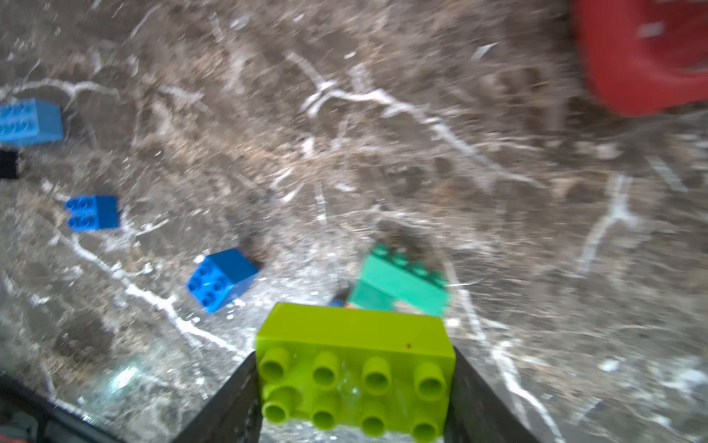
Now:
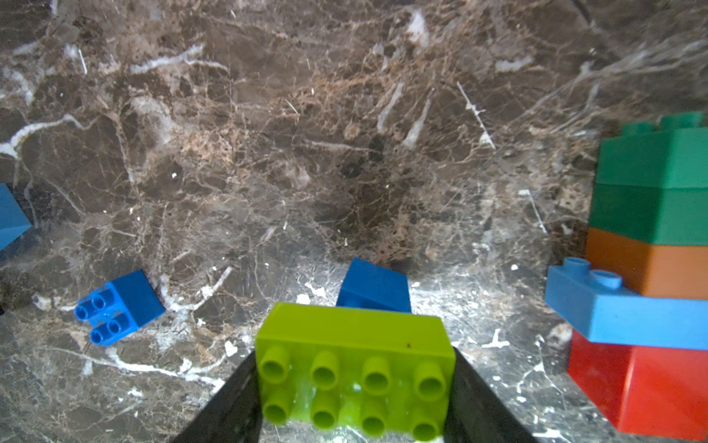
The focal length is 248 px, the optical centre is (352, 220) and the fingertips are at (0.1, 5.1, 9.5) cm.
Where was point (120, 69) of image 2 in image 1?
[154, 82]
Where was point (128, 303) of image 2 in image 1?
[99, 212]
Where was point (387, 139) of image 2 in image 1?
[275, 193]
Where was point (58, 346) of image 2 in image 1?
[43, 216]
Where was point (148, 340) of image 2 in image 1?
[100, 240]
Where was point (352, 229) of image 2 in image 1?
[241, 232]
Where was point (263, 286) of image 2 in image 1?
[182, 239]
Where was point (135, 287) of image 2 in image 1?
[108, 204]
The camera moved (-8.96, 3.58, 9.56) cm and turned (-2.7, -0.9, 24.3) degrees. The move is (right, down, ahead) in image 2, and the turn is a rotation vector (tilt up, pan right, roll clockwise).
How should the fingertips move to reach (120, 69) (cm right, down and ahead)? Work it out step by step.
In image 1: (154, 82)
Lens distortion: small
Corrected for the turn = (154, 82) rotated by (2.7, 0.9, -24.3) degrees = (115, 163)
Disparity in y = 163 − 69 = 94 px
Pixels from centre = 163 − 220 = -57 px
Depth = (focal length × move down − pixels from centre × move ahead) ÷ disparity = (248 × 3.58 − (-57) × 9.56) ÷ 94 = (887.84 − (-544.92)) ÷ 94 = 1432.76 ÷ 94 = 15.2 cm
Right of the camera ≈ -14.3 cm
Down from the camera ≈ -8.6 cm
From the fingertips = (right, down, depth) − fingertips = (-14.3, -8.6, 15.2) − (0.1, 5.1, 9.5) = (-14.4, -13.7, 5.7) cm
Is that point where the fingertips would close? no
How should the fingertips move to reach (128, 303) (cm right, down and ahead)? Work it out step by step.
In image 1: (99, 212)
Lens distortion: small
Corrected for the turn = (99, 212) rotated by (2.7, 0.9, -24.3) degrees = (125, 303)
Disparity in x = 125 − 128 = -3 px, too small to triangulate
Estimated depth ≈ 15.1 cm
Right of the camera ≈ -13.7 cm
Down from the camera ≈ 4.7 cm
From the fingertips = (right, down, depth) − fingertips = (-13.7, 4.7, 15.1) − (0.1, 5.1, 9.5) = (-13.8, -0.4, 5.6) cm
Is that point where the fingertips would close? no
